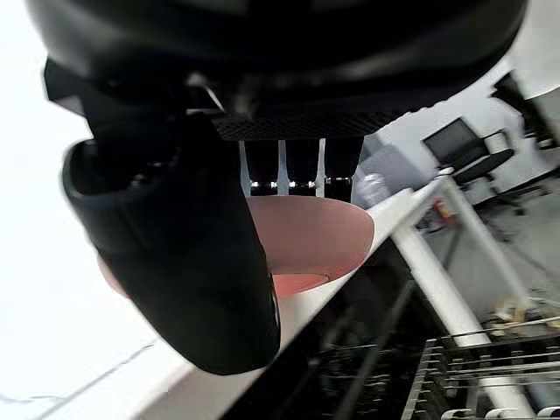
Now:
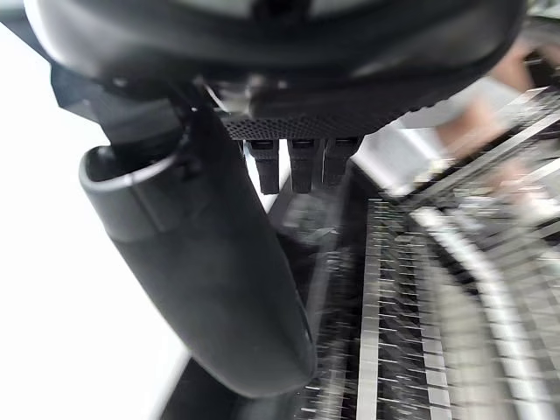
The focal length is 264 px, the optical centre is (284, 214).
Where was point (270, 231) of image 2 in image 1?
on the gripper
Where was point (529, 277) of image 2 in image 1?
out of view
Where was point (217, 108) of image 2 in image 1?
on the gripper
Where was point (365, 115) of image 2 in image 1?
on the gripper
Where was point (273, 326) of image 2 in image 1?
on the gripper
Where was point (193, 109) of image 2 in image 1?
on the gripper
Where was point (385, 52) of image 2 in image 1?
on the gripper
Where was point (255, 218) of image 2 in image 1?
on the gripper
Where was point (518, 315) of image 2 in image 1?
out of view
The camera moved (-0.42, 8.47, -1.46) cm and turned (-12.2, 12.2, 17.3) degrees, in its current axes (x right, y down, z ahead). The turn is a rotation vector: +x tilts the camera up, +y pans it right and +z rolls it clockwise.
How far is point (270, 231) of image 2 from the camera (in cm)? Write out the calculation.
In image 1: it moves with the camera, so can't triangulate
Depth ~ 6.8 cm
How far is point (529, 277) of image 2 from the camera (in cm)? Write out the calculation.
In image 1: out of view, so can't triangulate
Depth ~ 71.3 cm
